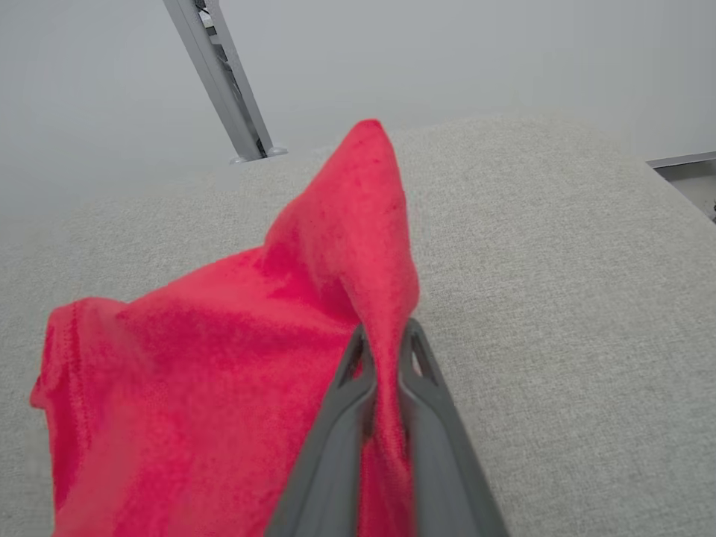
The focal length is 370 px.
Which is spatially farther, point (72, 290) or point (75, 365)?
point (72, 290)

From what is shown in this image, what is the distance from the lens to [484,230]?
0.257 metres

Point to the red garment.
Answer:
(218, 350)

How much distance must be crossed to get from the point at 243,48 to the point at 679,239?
60.8cm

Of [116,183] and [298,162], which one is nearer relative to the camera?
[298,162]

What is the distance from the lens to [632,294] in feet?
0.657

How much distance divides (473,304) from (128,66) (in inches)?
24.94

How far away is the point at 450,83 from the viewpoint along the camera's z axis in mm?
622

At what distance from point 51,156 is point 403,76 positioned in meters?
0.619

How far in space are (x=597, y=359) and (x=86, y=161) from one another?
80.5 cm

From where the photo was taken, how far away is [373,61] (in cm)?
59.3

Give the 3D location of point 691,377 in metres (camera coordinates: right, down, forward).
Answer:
(0.160, 0.052, 0.164)

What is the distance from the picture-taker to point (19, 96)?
0.577 meters

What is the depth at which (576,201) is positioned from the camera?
265 mm

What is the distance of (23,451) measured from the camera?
0.661ft

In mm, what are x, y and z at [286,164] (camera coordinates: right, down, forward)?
(-74, -108, 388)

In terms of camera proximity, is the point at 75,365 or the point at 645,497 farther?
the point at 75,365

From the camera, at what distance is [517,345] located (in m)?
0.190
